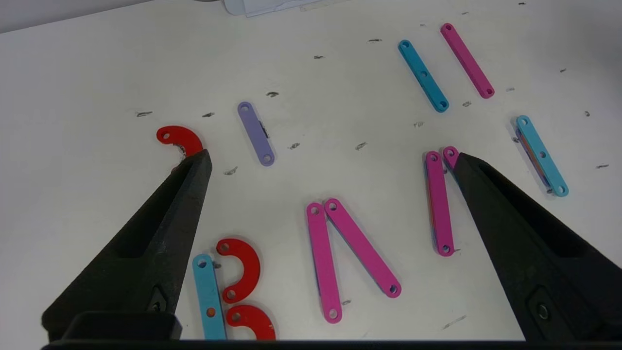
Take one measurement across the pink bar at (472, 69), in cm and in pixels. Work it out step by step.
True size ≈ 13.0 cm
Edge pixels: (444, 25), (490, 97)
Apparent size = √((490 − 444)² + (97 − 25)²) = 85 px
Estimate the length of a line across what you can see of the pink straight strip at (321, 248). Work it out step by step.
True size ≈ 13.2 cm
Edge pixels: (313, 202), (334, 322)
Apparent size = √((334 − 313)² + (322 − 202)²) = 122 px
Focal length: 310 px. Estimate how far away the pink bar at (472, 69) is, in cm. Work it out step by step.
Distance = focal length × true size / apparent size = 310 × 13.0 / 85 = 47.4 cm
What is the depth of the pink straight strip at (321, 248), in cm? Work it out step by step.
Distance = focal length × true size / apparent size = 310 × 13.2 / 122 = 33.5 cm
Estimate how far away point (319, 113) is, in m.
0.408
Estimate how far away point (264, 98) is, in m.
0.405
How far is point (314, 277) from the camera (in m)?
0.352
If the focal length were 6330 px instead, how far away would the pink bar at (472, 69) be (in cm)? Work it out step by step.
Distance = focal length × true size / apparent size = 6330 × 13.0 / 85 = 968.1 cm
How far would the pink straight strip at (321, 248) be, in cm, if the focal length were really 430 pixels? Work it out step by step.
Distance = focal length × true size / apparent size = 430 × 13.2 / 122 = 46.5 cm
